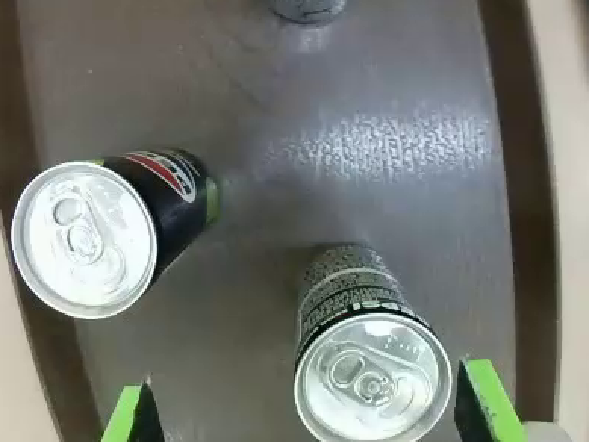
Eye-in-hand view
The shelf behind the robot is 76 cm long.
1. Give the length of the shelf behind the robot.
76 cm
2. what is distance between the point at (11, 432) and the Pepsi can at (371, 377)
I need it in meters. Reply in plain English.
Around 0.274 meters.
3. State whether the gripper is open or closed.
open
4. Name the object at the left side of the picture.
a drink can
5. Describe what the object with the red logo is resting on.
The black can with the red logo is on a dark grey-brown surface.
